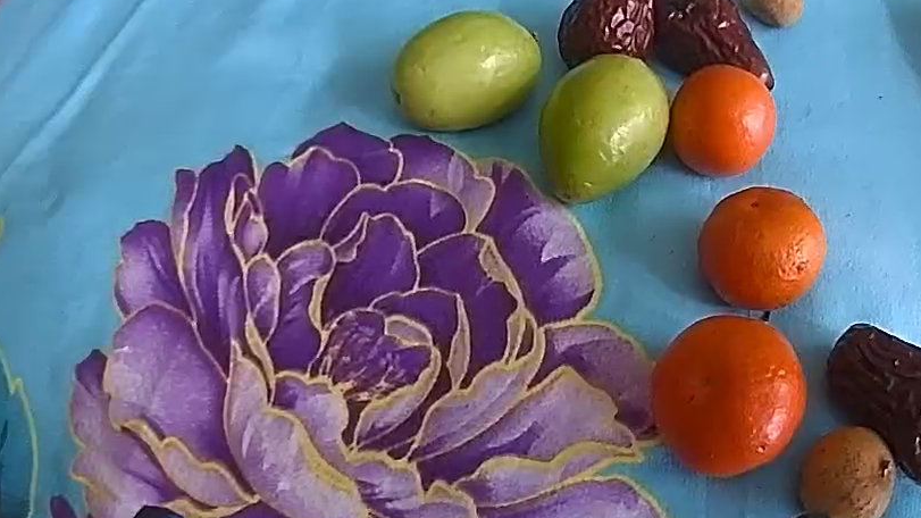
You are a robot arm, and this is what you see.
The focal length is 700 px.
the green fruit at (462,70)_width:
1.8 inches
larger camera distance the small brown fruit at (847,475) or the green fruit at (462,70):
the green fruit
